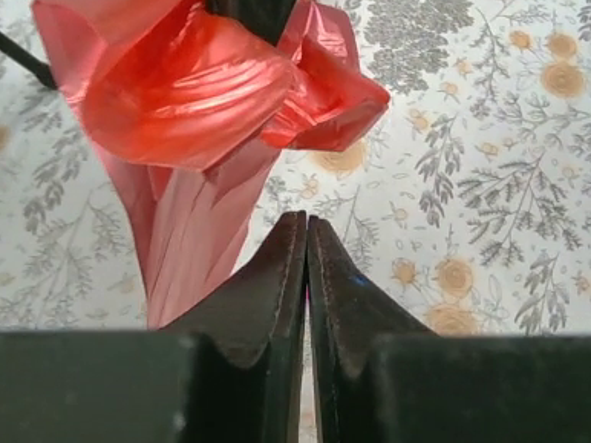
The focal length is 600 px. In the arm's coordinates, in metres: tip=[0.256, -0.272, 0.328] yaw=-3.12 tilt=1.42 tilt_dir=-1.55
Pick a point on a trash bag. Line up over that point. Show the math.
Trash bag: at (190, 106)
Spot straight below the gripper: (309, 414)
Offset right in the image ~ -0.020 m
Offset up in the image ~ -0.001 m
Image right, in the arm's axes = (cos(yaw), sin(yaw)) = (cos(-3.12), sin(-3.12)) = (-1.000, -0.022)
Image up, in the arm's axes = (-sin(yaw), cos(yaw)) = (0.022, -1.000)
Move = offset right * image right + offset up * image up = -0.020 * (-1.000, -0.022) + (-0.001) * (0.022, -1.000) = (0.020, 0.001) m
Target = tip + move = (0.256, -0.272) + (0.020, 0.001) = (0.276, -0.271) m
Length of the move = sqrt(0.020**2 + 0.001**2) = 0.02002 m
Lined up before the move (within 0.02 m)? 0.02002 >= 0.02, so no
